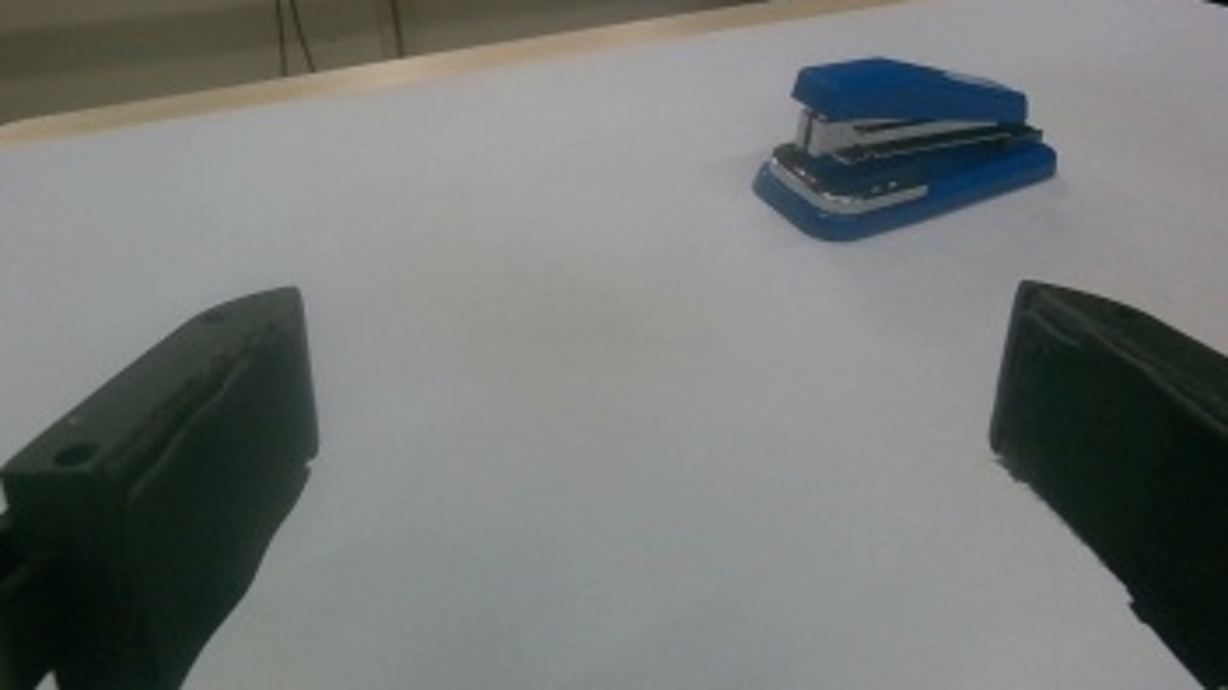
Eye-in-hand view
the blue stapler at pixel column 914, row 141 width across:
7 centimetres
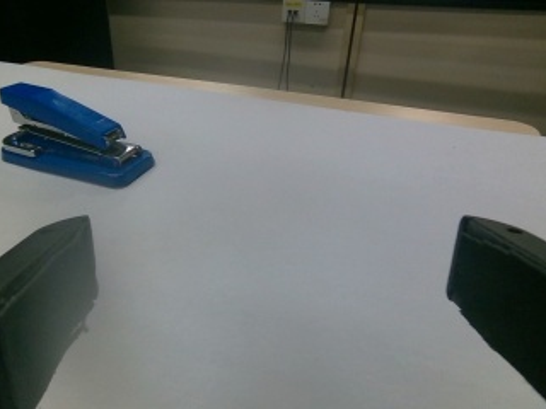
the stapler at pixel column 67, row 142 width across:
6 centimetres
